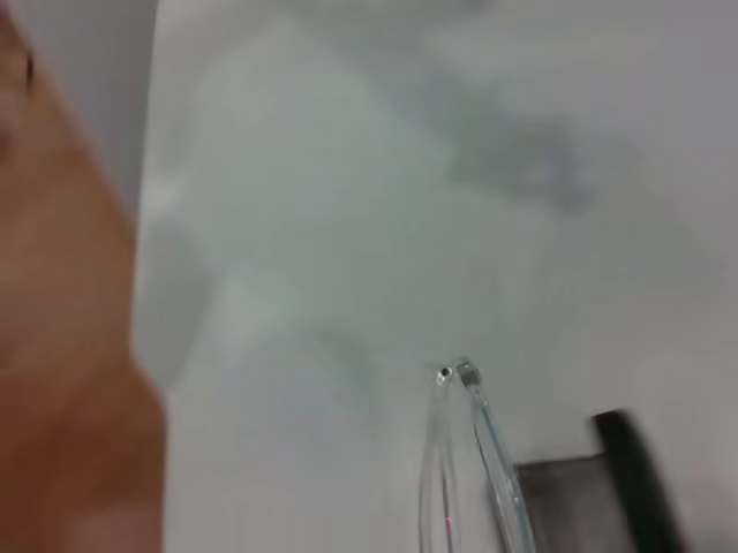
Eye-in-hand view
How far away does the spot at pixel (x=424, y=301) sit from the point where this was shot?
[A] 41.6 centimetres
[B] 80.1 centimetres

A

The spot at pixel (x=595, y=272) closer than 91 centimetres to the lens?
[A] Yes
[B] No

A

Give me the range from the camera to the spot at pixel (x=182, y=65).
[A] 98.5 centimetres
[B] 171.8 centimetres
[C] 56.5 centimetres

C

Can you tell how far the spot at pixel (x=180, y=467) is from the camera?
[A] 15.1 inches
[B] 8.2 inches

A

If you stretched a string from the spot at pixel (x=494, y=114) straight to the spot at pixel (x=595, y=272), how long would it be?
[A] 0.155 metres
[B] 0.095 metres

A

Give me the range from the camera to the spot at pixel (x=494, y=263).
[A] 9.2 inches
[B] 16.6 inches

B

